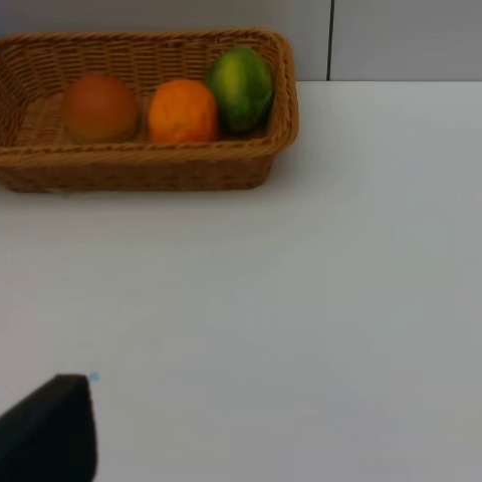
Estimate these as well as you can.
### Robot, is the tan basket at pixel column 133, row 166 under 30 centimeters from your finger tips? Answer yes or no.
No.

